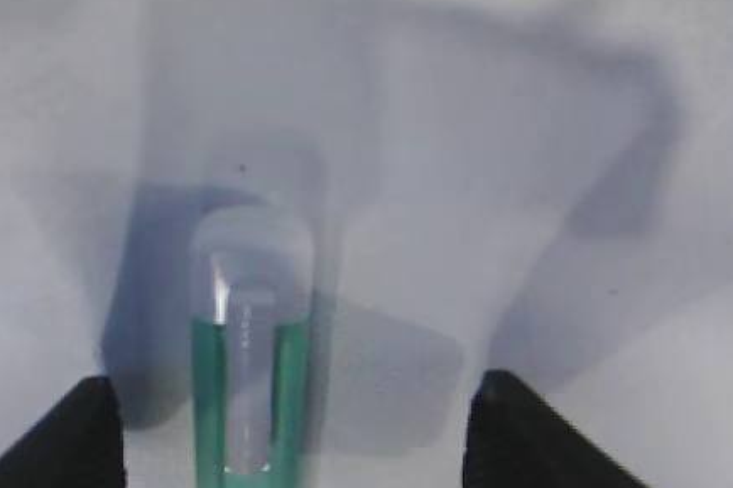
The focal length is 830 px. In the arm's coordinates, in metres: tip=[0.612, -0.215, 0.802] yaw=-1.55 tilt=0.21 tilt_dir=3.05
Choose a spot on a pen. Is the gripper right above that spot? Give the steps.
Pen: pixel (250, 249)
Where the gripper would land: (288, 400)
Offset right in the image ≈ -0.005 m
Offset up in the image ≈ 0.030 m
Image right, in the arm's axes = (cos(yaw), sin(yaw)) = (cos(-1.55), sin(-1.55)) = (0.021, -1.000)
Image up, in the arm's axes = (-sin(yaw), cos(yaw)) = (1.000, 0.021)
Move = offset right × image right + offset up × image up = -0.005 × (0.021, -1.000) + 0.030 × (1.000, 0.021) = (0.030, 0.006) m
Target = tip + move = (0.612, -0.215) + (0.030, 0.006) = (0.642, -0.209) m
Length of the move = √(0.030² + 0.006²) = 0.031 m
Lined up (within 0.02 m)? 0.031 ≥ 0.02, so no
